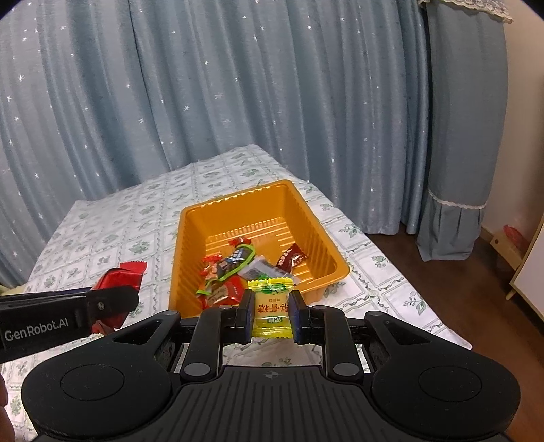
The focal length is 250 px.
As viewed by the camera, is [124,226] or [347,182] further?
[347,182]

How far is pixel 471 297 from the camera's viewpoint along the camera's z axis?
3.305ft

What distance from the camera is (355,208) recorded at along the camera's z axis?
1.374 meters

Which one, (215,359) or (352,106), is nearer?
(215,359)

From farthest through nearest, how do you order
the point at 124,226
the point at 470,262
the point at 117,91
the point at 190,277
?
1. the point at 470,262
2. the point at 117,91
3. the point at 124,226
4. the point at 190,277

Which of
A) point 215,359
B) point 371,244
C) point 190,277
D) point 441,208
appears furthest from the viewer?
point 441,208

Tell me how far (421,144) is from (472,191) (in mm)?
358

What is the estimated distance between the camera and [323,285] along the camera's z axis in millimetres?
264

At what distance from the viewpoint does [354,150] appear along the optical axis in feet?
3.821

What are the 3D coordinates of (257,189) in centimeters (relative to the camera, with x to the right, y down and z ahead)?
(-2.4, -8.6, 46.9)

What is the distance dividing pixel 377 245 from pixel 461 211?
1.852 ft

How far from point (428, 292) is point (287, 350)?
3.850ft

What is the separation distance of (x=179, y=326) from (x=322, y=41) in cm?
102.8

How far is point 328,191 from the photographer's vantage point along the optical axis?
1126 mm

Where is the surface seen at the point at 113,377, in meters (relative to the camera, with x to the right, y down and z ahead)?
(-0.039, 0.035, 0.047)

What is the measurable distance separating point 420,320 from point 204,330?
0.919 ft

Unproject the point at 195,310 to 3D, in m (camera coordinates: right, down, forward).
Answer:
(-0.098, 0.097, 0.311)

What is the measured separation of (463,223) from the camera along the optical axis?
1.052 meters

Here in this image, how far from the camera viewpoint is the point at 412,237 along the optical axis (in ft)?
4.681

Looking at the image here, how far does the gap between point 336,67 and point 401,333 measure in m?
1.093

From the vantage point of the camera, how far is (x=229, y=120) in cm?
85.4

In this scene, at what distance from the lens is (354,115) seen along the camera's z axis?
1.050 metres

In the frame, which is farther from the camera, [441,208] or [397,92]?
[441,208]
